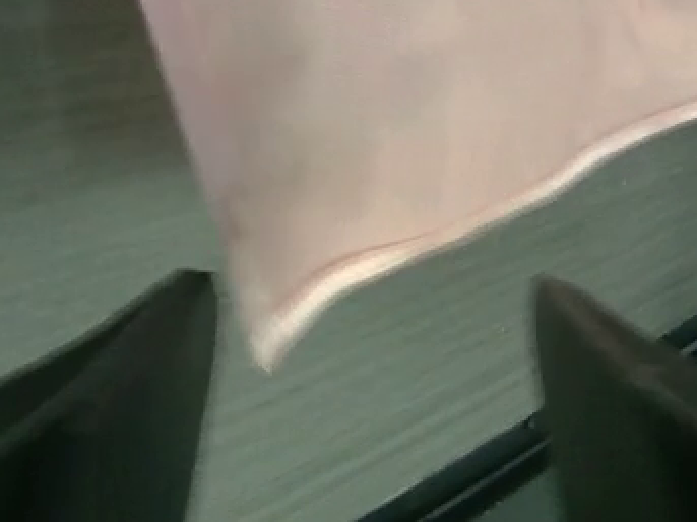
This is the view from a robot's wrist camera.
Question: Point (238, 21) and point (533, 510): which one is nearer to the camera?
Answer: Point (238, 21).

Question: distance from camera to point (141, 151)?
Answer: 206 mm.

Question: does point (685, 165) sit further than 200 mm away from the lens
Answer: Yes.

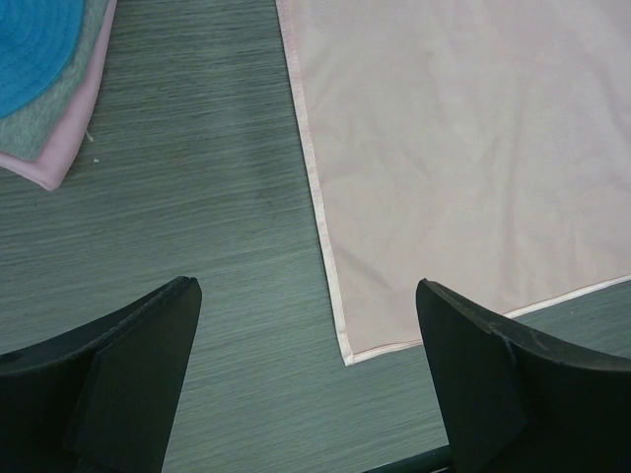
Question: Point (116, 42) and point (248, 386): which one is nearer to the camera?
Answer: Point (116, 42).

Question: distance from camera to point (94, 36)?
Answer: 223 mm.

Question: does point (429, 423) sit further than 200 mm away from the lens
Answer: Yes.

